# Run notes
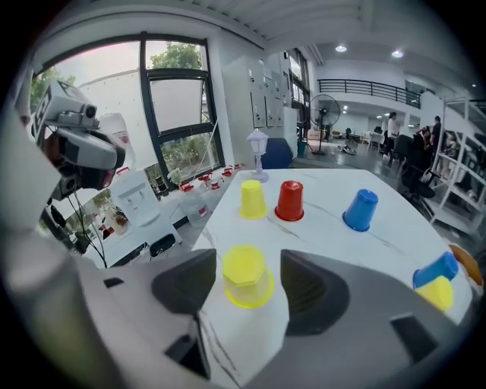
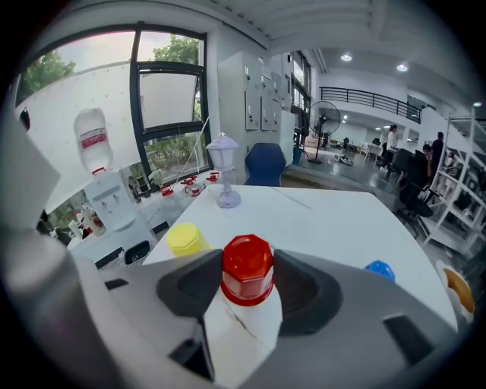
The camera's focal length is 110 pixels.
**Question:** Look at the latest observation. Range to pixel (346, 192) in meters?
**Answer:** About 0.368 m

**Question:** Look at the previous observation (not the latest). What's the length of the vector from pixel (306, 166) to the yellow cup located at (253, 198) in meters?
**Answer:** About 2.169 m

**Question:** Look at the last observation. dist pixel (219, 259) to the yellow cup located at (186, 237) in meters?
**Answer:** About 0.067 m

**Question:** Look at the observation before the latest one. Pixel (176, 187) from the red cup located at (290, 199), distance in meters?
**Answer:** About 1.553 m

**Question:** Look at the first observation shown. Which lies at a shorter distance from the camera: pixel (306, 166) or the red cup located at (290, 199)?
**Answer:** The red cup located at (290, 199)

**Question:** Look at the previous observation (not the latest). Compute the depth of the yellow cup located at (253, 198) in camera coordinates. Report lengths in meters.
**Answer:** About 0.257 m

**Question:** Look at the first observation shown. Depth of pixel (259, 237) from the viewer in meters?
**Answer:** About 0.225 m

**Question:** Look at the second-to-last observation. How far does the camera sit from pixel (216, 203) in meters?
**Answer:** About 1.165 m

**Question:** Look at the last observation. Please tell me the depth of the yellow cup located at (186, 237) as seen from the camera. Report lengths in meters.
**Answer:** About 0.138 m

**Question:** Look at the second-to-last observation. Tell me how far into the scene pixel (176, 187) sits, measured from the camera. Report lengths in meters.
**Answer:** About 1.392 m

